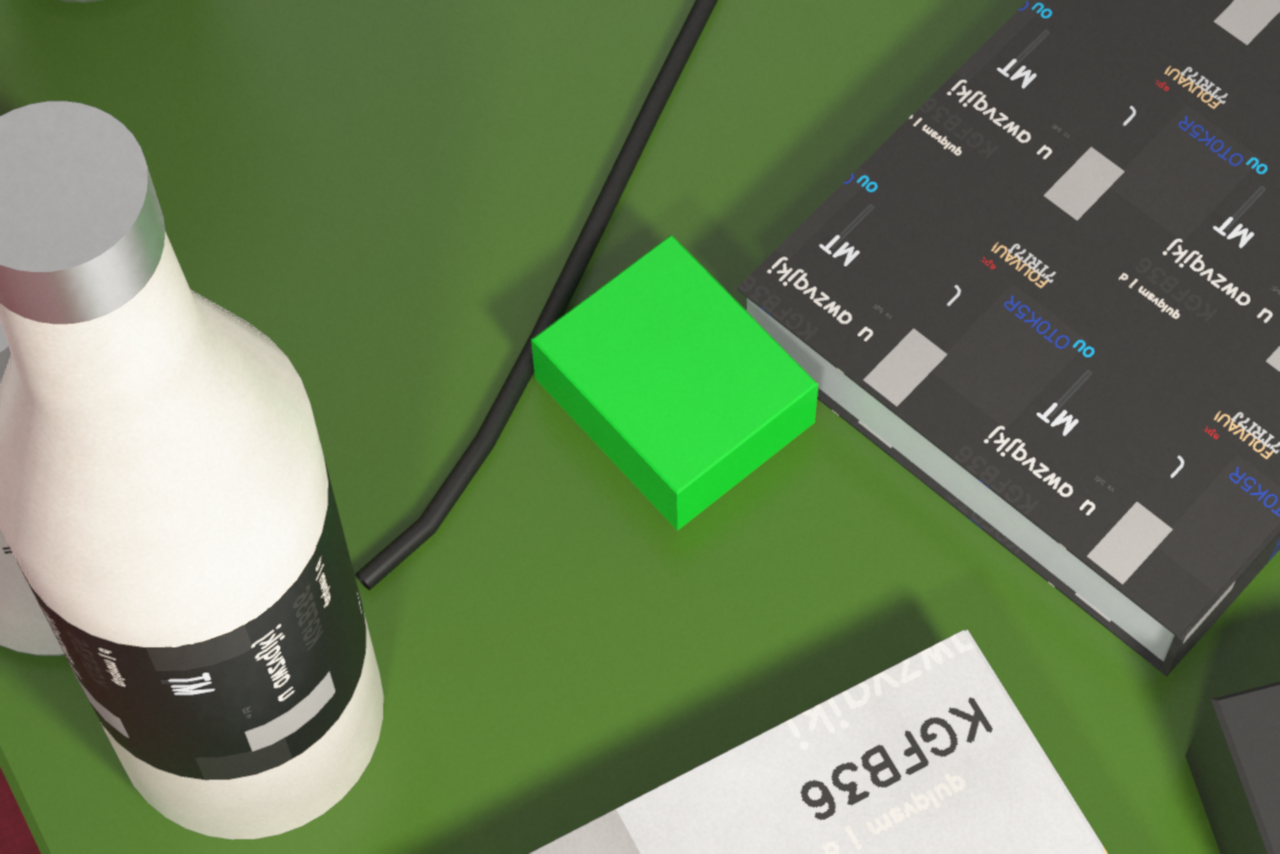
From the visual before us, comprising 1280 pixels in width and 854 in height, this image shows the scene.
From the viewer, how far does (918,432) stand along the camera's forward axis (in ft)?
2.174

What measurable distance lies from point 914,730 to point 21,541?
20.3cm

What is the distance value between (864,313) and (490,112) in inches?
4.47

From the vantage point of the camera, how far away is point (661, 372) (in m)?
0.671

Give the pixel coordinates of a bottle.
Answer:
(171, 499)

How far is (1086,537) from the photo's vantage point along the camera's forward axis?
0.651 m

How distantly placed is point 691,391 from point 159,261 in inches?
8.76

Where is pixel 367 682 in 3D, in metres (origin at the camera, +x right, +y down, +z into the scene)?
(-0.058, 0.054, 0.630)

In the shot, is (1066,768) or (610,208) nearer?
(1066,768)

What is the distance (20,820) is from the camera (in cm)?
162.0

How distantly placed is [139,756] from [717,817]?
0.395ft

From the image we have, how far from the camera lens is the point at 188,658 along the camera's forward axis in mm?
549

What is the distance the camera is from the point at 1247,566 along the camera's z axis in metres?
0.648

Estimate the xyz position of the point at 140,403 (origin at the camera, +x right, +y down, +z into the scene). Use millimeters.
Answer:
(-82, -4, 488)

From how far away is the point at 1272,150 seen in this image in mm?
692

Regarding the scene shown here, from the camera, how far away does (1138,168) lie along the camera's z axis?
691 mm

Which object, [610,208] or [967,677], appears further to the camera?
[610,208]
